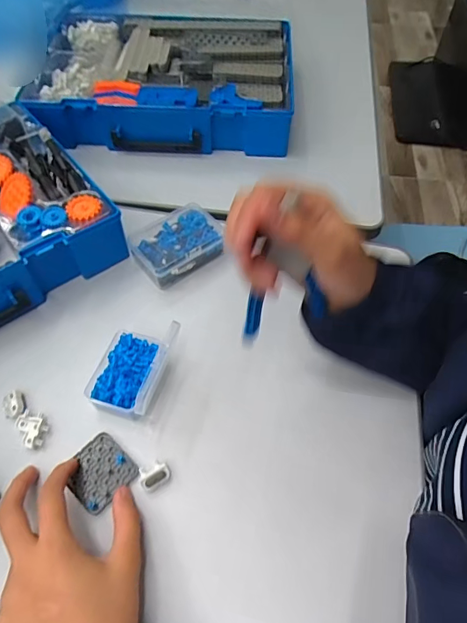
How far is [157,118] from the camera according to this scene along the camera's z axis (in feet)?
1.825

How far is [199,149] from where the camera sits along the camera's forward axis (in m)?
0.585

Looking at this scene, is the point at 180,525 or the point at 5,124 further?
the point at 5,124

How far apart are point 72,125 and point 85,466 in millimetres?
450

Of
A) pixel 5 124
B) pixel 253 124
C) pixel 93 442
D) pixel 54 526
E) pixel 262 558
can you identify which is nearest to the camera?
pixel 54 526

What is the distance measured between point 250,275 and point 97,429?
20.5 centimetres

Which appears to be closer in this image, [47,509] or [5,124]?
[47,509]

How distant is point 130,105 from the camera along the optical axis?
560 millimetres

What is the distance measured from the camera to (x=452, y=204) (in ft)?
4.824

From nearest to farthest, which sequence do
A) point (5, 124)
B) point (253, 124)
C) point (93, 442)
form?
point (93, 442) < point (5, 124) < point (253, 124)

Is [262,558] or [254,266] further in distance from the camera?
[262,558]

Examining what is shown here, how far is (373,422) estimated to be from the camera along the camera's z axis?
0.399m

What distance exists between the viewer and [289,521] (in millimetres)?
341

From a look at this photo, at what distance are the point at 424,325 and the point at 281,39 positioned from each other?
55.8cm

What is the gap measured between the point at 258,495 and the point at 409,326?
18.2cm

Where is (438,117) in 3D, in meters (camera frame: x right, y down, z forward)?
(0.746, -0.704, 1.565)

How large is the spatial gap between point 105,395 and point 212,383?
9.6 centimetres

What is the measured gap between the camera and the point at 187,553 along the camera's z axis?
1.077ft

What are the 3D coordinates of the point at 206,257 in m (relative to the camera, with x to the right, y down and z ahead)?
(-0.030, -0.059, 0.474)

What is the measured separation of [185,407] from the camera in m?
0.389

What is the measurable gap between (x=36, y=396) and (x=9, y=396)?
0.073 feet

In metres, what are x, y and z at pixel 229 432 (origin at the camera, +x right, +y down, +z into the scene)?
(-0.004, 0.107, 0.379)

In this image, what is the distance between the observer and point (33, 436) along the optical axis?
372mm
